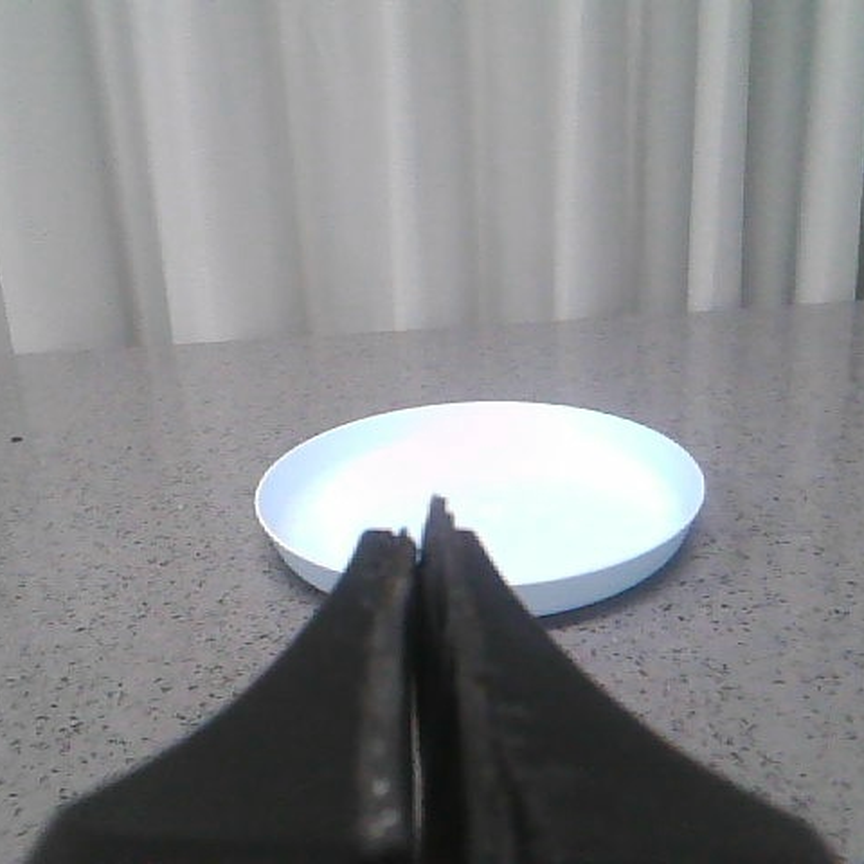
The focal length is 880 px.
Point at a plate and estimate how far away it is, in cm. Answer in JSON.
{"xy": [477, 486], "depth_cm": 41.1}
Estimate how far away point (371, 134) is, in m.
0.67
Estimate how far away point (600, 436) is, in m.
0.43
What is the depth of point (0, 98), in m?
0.65
